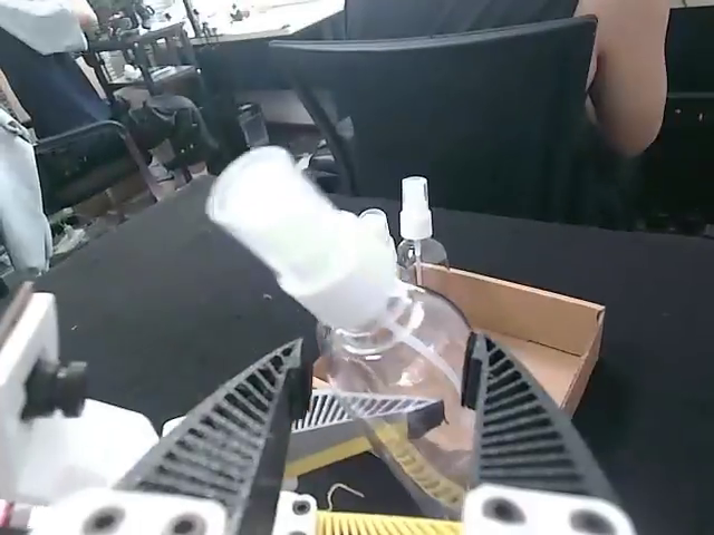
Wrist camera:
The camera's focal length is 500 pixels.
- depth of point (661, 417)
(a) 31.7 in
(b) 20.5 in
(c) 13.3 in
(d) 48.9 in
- c
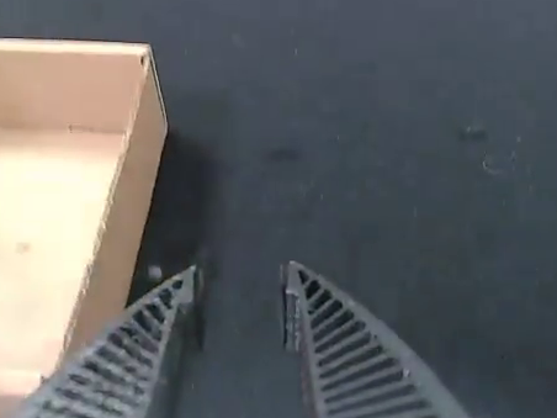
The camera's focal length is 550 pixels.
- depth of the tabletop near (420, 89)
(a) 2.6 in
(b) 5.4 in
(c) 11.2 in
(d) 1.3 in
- c
